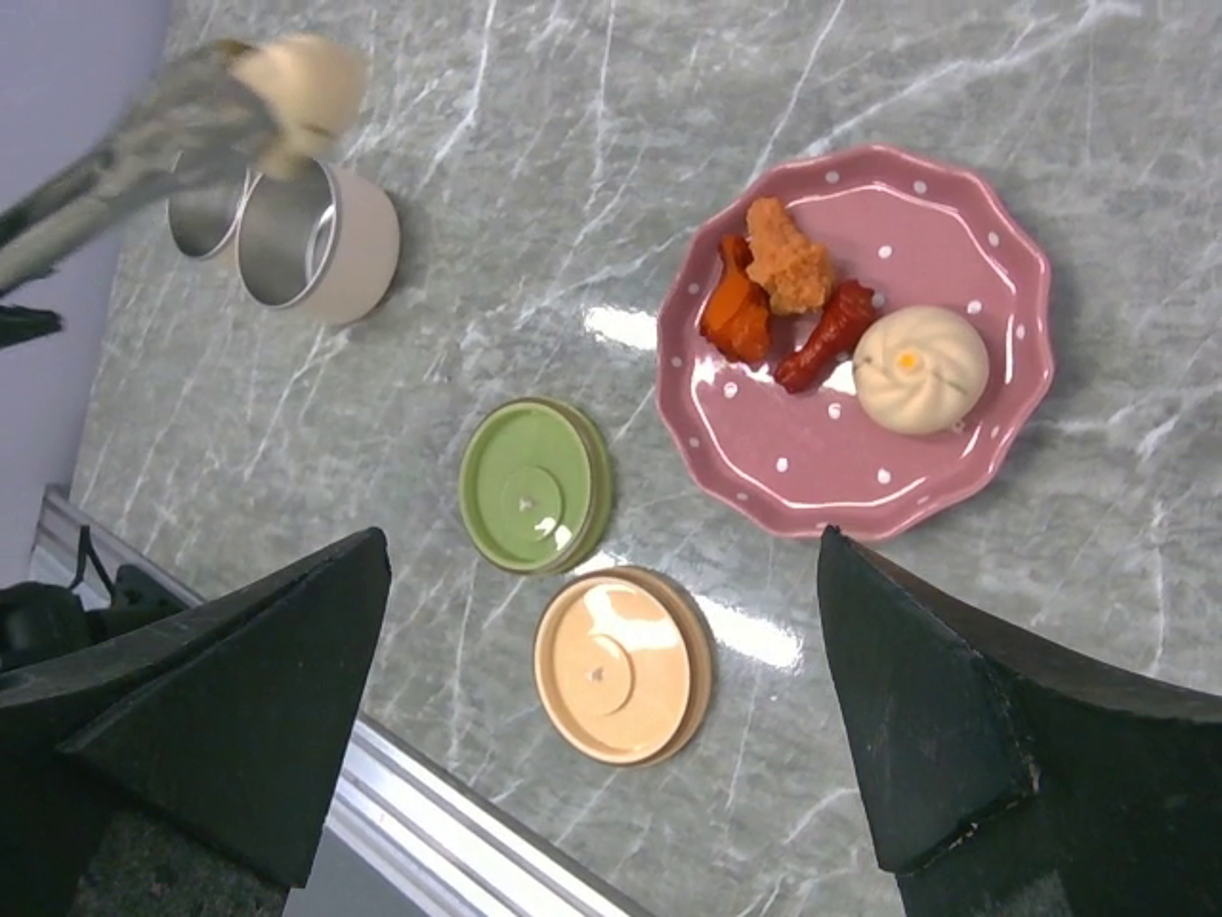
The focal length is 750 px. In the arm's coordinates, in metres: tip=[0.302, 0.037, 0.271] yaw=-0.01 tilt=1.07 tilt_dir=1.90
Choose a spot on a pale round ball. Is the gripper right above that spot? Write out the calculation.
Pale round ball: pixel (296, 85)
Where the gripper would land: (893, 536)
Gap right in the image ≈ -0.147 m
Gap up in the image ≈ 0.159 m
Image right, in the arm's axes = (cos(yaw), sin(yaw)) = (cos(-0.01), sin(-0.01)) = (1.000, -0.010)
Image up, in the arm's axes = (-sin(yaw), cos(yaw)) = (0.010, 1.000)
Move = gap right × image right + gap up × image up = -0.147 × (1.000, -0.010) + 0.159 × (0.010, 1.000) = (-0.145, 0.160) m
Target = tip + move = (0.302, 0.037) + (-0.145, 0.160) = (0.157, 0.197) m
Distance to move = √((-0.145)² + 0.160²) = 0.216 m
Lined up (within 0.02 m)? 0.216 ≥ 0.02, so no
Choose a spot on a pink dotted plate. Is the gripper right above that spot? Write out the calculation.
Pink dotted plate: pixel (764, 446)
Where the gripper would land: (893, 536)
Gap right in the image ≈ -0.062 m
Gap up in the image ≈ 0.047 m
Image right, in the arm's axes = (cos(yaw), sin(yaw)) = (cos(-0.01), sin(-0.01)) = (1.000, -0.010)
Image up, in the arm's axes = (-sin(yaw), cos(yaw)) = (0.010, 1.000)
Move = gap right × image right + gap up × image up = -0.062 × (1.000, -0.010) + 0.047 × (0.010, 1.000) = (-0.062, 0.048) m
Target = tip + move = (0.302, 0.037) + (-0.062, 0.048) = (0.240, 0.085) m
Distance to move = √((-0.062)² + 0.048²) = 0.078 m
Lined up (within 0.02 m)? 0.078 ≥ 0.02, so no
